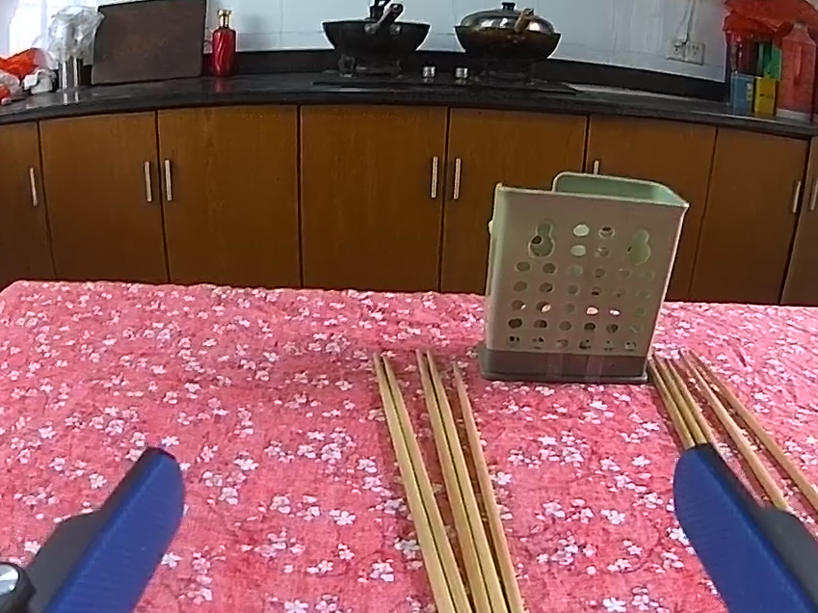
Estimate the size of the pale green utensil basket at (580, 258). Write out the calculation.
Physical span ≈ 15.4 cm
Opposite edges: (576, 381), (591, 174)
Span in pixels = sqrt((591 - 576)^2 + (381 - 174)^2) = 208 px
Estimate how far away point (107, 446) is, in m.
0.316
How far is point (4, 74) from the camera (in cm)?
158.2
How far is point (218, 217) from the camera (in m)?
1.479
